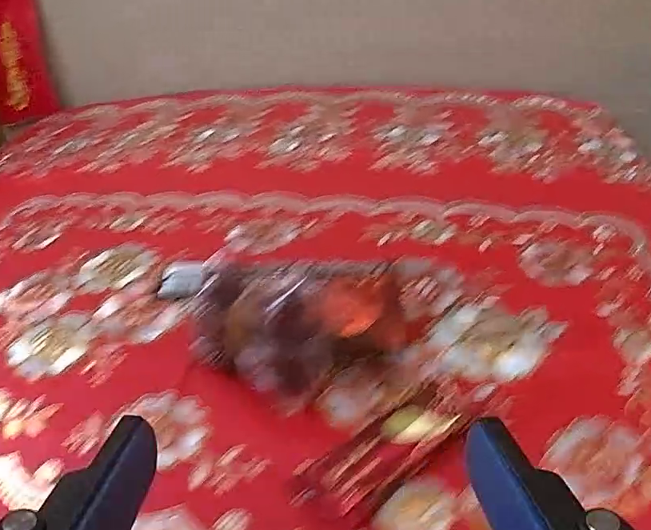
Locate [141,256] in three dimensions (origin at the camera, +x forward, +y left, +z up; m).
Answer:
(0.337, 0.132, 0.007)

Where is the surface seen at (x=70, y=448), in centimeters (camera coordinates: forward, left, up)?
(20.7, 12.5, -8.9)

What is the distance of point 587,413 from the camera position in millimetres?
203

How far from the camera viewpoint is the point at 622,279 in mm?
276

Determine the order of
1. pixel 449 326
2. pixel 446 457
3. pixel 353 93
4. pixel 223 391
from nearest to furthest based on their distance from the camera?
pixel 446 457 → pixel 223 391 → pixel 449 326 → pixel 353 93

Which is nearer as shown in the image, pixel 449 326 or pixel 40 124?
pixel 449 326

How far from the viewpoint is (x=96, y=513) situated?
2.92 inches

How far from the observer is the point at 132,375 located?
246mm

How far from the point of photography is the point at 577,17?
0.508 m

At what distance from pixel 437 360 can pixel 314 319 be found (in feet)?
0.232

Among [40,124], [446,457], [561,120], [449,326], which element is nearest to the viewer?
[446,457]

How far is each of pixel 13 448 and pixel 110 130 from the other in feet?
1.550

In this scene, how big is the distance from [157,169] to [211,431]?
12.43 inches

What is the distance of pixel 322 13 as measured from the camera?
1.903 ft

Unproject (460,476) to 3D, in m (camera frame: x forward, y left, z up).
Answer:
(0.187, -0.057, -0.088)

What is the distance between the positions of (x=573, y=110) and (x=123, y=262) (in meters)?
0.514

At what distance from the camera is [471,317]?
264 millimetres

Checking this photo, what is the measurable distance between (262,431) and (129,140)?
1.430 ft

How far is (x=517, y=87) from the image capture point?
1.910ft

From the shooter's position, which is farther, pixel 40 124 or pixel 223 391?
pixel 40 124

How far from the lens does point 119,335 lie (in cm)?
27.1

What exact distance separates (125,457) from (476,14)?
24.28 inches

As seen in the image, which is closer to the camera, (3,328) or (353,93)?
(3,328)
